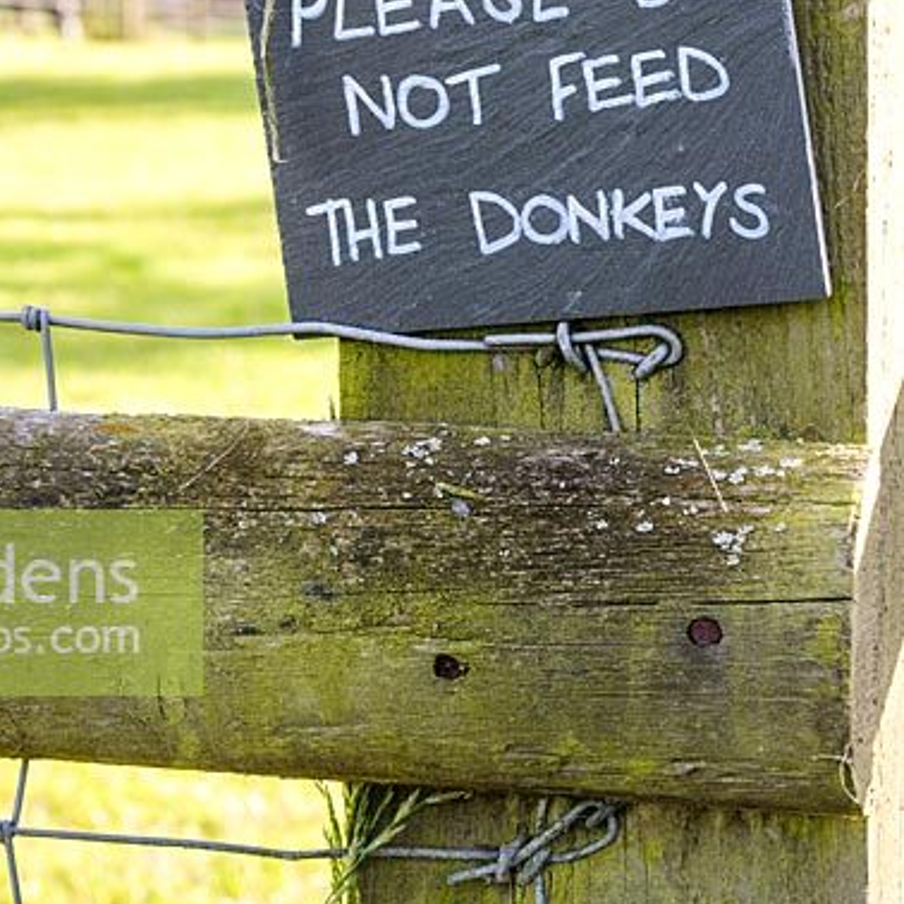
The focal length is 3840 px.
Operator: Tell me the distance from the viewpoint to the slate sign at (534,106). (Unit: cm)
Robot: 132.4 centimetres.
